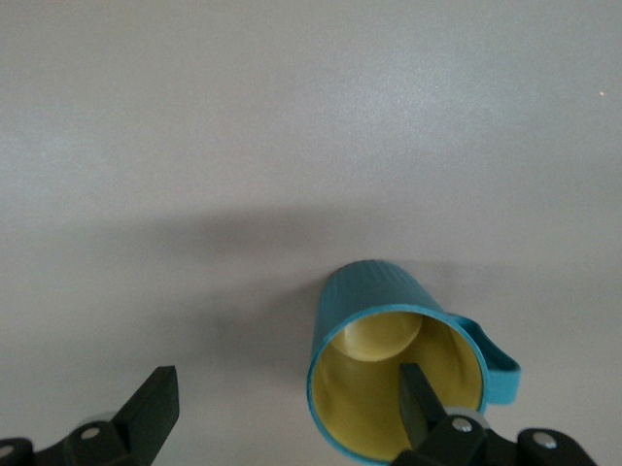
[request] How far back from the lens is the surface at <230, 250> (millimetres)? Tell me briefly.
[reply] From the lens, the surface at <230, 250> is about 254 mm away.
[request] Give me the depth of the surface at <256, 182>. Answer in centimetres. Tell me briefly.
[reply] The range from the camera to the surface at <256, 182> is 24.5 cm.
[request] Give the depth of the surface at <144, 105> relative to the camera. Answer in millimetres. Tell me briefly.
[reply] The surface at <144, 105> has a depth from the camera of 240 mm.
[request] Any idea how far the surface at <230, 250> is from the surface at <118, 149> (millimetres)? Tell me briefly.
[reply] From the surface at <230, 250> to the surface at <118, 149> it is 99 mm.
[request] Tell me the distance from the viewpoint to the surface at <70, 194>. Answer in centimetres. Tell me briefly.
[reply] Relative to the camera, the surface at <70, 194> sits at a depth of 25.2 cm.
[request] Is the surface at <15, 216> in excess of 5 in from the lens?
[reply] Yes.
